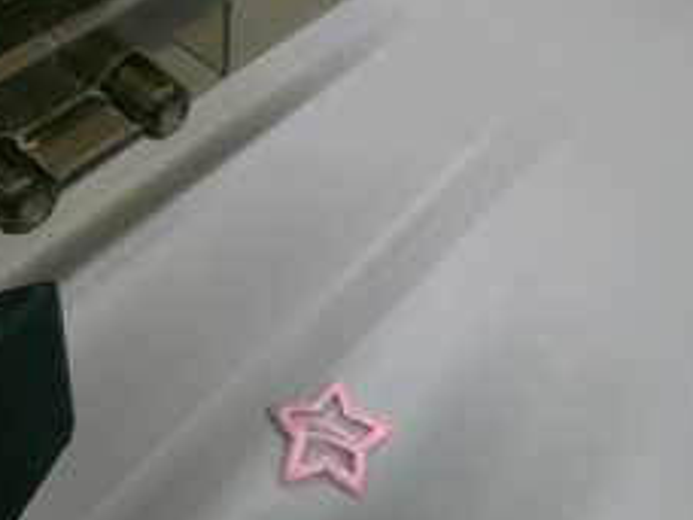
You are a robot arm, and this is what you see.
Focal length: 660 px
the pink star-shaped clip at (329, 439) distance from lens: 15.8 centimetres
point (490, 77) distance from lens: 24.0 centimetres
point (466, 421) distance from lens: 16.7 centimetres
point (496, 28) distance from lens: 25.7 centimetres
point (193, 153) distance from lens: 20.5 centimetres
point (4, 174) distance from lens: 8.6 centimetres
